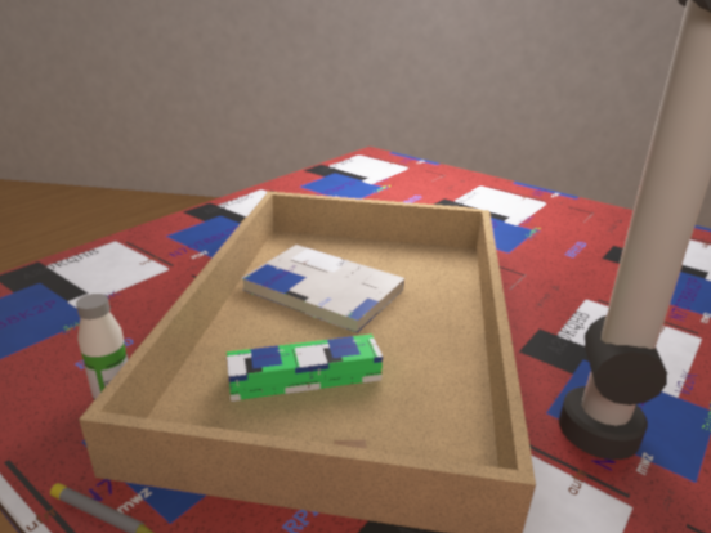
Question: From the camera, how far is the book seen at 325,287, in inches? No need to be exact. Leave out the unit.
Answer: 32

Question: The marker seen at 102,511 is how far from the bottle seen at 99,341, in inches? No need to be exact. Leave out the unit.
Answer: 6

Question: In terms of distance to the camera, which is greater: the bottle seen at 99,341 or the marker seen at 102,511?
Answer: bottle

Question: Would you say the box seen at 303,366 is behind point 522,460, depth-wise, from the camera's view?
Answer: yes

